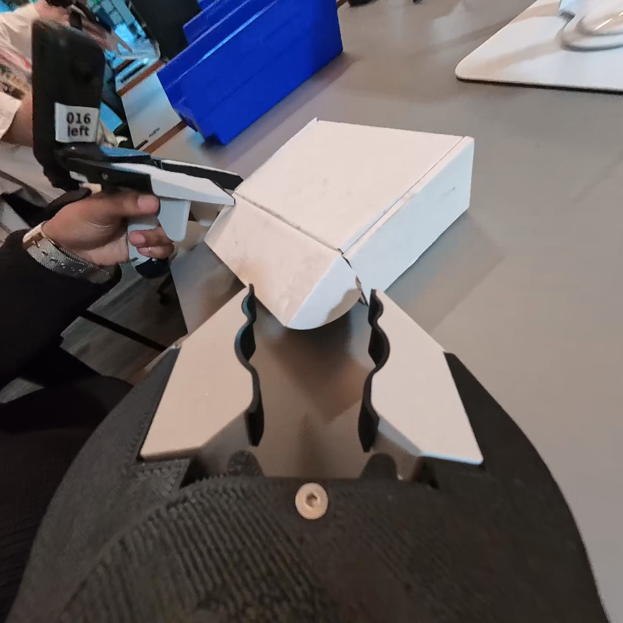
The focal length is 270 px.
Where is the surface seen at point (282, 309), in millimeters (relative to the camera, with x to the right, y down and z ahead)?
(-17, 0, 156)

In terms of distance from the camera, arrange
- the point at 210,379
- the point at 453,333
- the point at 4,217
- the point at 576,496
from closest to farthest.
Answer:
the point at 210,379 < the point at 576,496 < the point at 453,333 < the point at 4,217

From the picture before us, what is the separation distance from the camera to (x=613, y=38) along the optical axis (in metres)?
0.218

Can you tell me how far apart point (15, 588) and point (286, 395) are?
179 mm

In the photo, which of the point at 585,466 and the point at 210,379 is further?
the point at 585,466

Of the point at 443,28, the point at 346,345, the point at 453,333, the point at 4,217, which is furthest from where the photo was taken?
the point at 4,217

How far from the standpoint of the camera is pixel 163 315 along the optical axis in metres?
1.525

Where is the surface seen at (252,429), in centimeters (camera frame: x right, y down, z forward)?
(-1.6, 3.2, 7.4)

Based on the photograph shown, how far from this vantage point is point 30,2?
3.445 m

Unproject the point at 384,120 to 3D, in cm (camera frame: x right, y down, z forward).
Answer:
(8.2, -21.5, 30.8)

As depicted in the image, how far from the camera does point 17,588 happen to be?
5.96 inches

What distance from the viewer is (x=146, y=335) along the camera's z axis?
1.493m

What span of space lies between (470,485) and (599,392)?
4.57 inches

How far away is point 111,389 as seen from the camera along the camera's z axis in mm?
307

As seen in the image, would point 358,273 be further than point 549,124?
No

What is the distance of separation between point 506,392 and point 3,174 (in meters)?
1.379

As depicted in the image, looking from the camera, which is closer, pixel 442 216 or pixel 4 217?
pixel 442 216

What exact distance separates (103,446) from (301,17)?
0.581 meters

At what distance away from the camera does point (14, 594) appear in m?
0.150

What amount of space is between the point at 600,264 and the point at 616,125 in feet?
0.398

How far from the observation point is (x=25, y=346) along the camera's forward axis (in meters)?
0.297

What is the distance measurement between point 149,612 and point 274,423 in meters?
0.140

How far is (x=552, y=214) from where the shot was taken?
172 millimetres
